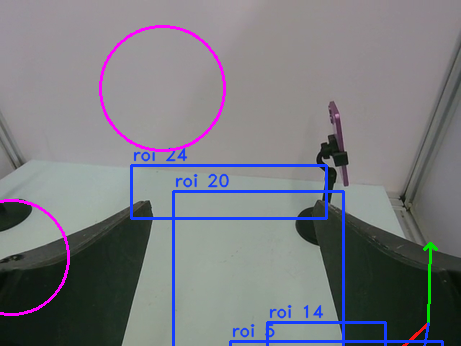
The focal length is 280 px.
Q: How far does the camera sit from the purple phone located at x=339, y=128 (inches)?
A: It's about 17.9 in away.
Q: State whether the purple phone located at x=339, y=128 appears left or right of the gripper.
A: Right, I think.
